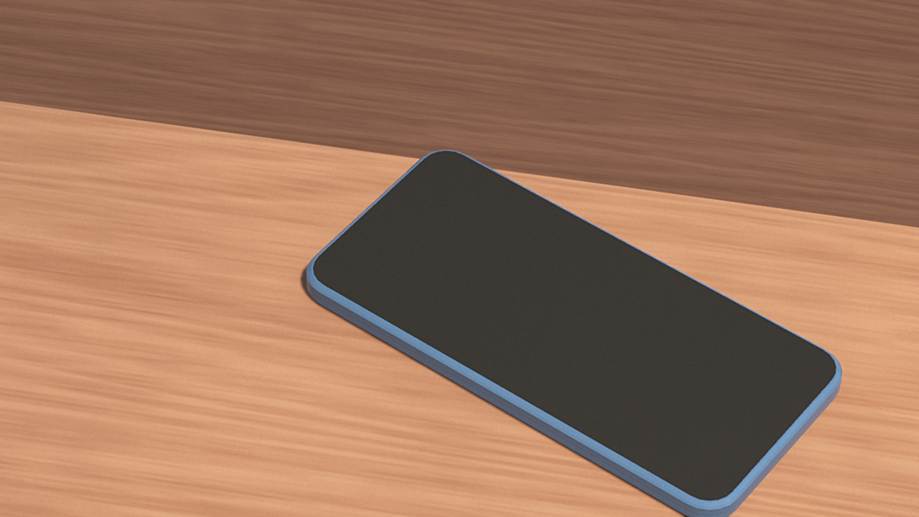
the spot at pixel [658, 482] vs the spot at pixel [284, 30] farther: the spot at pixel [284, 30]
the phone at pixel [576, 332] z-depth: 922 millimeters
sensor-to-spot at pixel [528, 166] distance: 2003 millimeters
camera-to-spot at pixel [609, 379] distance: 910 millimeters
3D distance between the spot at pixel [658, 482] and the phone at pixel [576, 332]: 59 millimeters
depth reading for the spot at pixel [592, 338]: 920 millimeters
